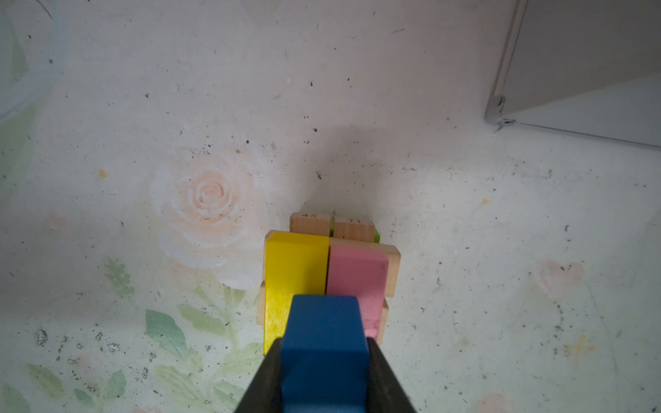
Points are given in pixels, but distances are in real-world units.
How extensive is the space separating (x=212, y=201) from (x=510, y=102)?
213 millimetres

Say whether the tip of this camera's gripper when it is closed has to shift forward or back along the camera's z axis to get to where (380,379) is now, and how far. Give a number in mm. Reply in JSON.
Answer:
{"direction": "back", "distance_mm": 24}

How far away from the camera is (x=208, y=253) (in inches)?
7.58

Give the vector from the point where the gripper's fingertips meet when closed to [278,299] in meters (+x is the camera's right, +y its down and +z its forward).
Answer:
(-0.022, -0.012, 0.022)

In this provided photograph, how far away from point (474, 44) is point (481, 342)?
21.6 cm

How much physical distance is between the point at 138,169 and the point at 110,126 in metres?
0.034

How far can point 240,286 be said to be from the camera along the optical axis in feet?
0.648

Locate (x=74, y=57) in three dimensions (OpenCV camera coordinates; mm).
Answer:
(-179, -109, 167)

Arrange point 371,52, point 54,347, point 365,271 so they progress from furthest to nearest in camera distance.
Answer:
1. point 54,347
2. point 371,52
3. point 365,271

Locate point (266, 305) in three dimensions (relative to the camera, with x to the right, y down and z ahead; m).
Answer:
(-0.029, 0.042, 0.118)

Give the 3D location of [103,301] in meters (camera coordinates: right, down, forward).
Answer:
(-0.197, 0.069, 0.206)

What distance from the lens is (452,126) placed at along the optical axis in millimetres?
165

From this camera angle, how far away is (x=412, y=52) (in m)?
0.156

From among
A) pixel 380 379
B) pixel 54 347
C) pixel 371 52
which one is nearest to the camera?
pixel 380 379

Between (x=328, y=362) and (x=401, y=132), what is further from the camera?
(x=401, y=132)

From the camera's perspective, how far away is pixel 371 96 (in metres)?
0.163

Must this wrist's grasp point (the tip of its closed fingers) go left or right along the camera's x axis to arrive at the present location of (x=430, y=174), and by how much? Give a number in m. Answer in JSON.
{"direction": "right", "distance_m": 0.080}

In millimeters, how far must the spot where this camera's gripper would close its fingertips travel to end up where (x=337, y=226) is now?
64

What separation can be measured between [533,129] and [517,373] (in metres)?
0.192

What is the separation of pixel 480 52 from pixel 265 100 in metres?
0.149

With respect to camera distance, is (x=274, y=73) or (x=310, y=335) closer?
(x=310, y=335)

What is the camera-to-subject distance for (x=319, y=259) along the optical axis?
0.363 ft

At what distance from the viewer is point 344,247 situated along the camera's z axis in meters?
0.114

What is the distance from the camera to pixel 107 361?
22.0 centimetres

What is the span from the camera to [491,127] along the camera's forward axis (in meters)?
0.164

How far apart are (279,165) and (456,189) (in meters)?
0.134

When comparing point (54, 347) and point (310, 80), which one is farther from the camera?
point (54, 347)
